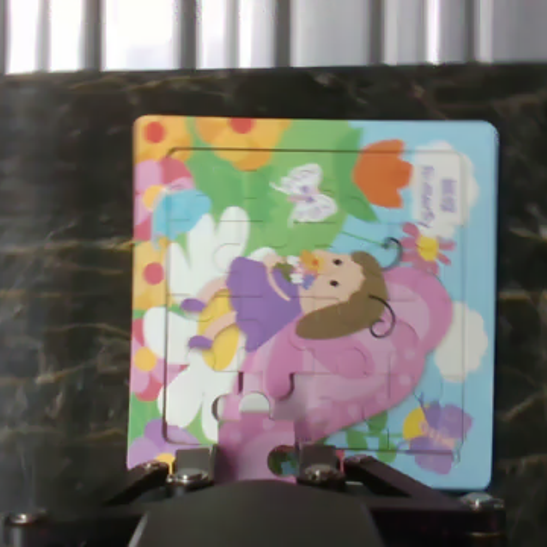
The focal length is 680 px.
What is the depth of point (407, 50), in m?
0.29
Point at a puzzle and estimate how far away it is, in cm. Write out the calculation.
Pixel: (315, 294)
Edges: (132, 298), (494, 305)
Size in the image = sqrt((494 - 132)**2 + (305 - 298)**2) = 362 px
Physical size ~ 14.9 cm
Depth = focal length * physical size / size in the image = 680 * 14.9 / 362 = 28.0 cm
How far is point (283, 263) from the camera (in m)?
0.28
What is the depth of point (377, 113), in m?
0.29
